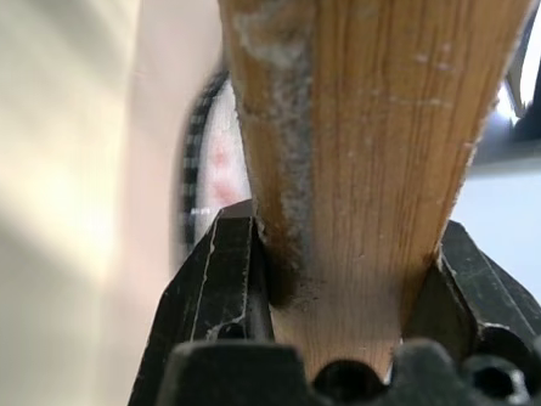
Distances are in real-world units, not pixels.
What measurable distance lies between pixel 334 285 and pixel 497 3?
0.046 metres

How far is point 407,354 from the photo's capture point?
6.0 cm

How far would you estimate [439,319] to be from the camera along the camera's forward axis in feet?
0.239

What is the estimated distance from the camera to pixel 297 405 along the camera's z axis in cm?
5.5

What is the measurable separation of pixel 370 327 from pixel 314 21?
0.057 meters

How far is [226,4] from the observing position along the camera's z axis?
0.200ft

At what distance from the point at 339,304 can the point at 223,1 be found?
5.1 cm

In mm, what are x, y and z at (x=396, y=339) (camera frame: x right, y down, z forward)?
(25, 27, 95)

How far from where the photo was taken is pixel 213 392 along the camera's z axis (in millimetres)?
57

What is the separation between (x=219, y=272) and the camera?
0.072 meters

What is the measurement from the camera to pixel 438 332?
74 millimetres

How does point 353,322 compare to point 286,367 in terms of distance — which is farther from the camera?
point 353,322

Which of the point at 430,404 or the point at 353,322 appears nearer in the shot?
the point at 430,404

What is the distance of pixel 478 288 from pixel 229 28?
0.165 ft

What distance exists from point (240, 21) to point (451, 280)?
0.047 metres

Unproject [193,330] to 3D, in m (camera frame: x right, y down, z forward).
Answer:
(-0.010, 0.017, 0.064)

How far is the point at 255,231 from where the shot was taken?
8.4 centimetres

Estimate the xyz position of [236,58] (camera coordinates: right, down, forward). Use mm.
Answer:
(-5, -20, 66)

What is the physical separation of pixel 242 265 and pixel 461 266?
3.4cm

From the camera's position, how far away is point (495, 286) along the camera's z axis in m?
0.069
